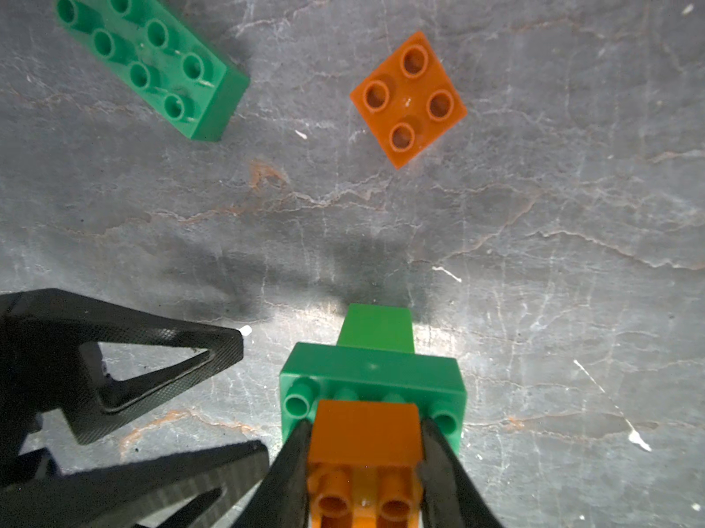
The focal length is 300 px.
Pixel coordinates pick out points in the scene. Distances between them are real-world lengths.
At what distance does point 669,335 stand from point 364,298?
0.146 m

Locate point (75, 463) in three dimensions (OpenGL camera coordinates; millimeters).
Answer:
(-207, -140, -231)

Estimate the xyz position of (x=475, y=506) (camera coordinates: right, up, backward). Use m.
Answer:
(0.026, -0.047, -0.060)

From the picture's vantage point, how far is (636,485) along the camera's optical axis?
15.8cm

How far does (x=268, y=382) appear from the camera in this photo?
0.179m

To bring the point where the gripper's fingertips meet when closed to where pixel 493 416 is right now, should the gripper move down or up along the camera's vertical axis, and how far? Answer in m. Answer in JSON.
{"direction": "down", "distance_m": 0.029}

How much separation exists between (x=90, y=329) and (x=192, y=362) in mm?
41

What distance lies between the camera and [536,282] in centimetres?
13.6

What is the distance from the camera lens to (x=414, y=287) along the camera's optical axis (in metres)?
0.147

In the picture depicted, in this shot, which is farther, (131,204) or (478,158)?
(131,204)

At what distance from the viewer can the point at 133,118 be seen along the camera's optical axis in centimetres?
14.6

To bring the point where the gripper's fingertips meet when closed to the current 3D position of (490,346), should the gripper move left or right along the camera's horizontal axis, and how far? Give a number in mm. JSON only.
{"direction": "right", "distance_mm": 66}

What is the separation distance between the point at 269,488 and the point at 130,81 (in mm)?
141

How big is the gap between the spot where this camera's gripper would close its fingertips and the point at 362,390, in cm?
1.2

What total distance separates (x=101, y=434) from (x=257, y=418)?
0.076 meters

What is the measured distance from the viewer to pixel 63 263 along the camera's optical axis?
0.584 feet

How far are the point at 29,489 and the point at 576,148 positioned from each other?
196mm

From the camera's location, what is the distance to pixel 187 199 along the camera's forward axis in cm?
15.4

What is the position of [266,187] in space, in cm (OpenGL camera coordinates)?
(-4.1, 3.5, -14.5)

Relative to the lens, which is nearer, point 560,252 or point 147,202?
point 560,252

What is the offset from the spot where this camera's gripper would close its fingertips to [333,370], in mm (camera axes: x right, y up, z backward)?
(-11, 16, -8)

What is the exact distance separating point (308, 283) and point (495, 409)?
4.75 inches

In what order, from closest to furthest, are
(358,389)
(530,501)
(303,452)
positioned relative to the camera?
(303,452) < (358,389) < (530,501)

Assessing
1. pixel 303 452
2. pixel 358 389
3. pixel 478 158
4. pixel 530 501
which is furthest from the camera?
pixel 530 501

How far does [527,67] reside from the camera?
11.3 centimetres

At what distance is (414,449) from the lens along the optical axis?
3.14 inches

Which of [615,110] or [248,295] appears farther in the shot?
[248,295]
